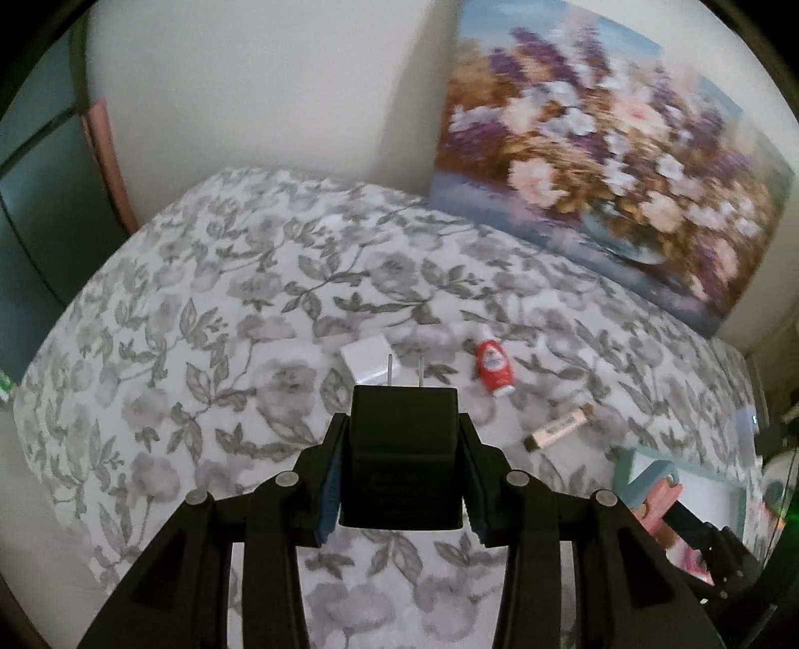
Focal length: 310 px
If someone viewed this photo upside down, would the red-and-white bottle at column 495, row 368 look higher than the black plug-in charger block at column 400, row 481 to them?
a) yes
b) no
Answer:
b)
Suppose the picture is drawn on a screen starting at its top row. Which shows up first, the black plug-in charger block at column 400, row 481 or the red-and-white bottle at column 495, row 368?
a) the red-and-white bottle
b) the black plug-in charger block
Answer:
a)
